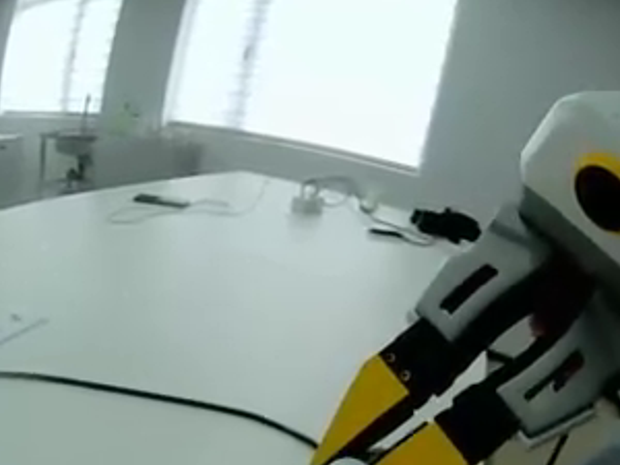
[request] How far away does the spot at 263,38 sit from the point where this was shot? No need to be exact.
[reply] Roughly 2.67 m.
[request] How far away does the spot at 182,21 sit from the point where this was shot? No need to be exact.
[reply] Roughly 2.84 m.
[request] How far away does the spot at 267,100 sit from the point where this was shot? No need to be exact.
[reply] Roughly 2.72 m.
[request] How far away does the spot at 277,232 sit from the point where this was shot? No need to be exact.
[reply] Roughly 1.15 m.
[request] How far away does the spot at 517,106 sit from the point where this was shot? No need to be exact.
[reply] Roughly 2.11 m.
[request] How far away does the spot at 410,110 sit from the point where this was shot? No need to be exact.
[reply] Roughly 2.40 m.
